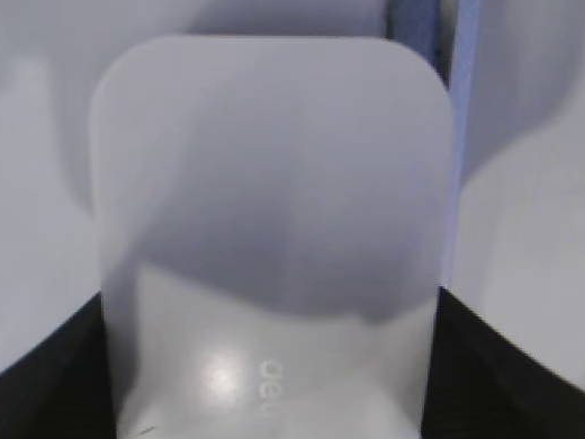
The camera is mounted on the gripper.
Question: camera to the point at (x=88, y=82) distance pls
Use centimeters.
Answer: ~11.8 cm

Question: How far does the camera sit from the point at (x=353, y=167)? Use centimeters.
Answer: ~9.2 cm

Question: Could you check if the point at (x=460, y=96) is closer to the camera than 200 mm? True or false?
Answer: true

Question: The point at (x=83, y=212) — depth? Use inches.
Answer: ~5.1 in

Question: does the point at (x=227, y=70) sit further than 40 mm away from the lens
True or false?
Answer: true

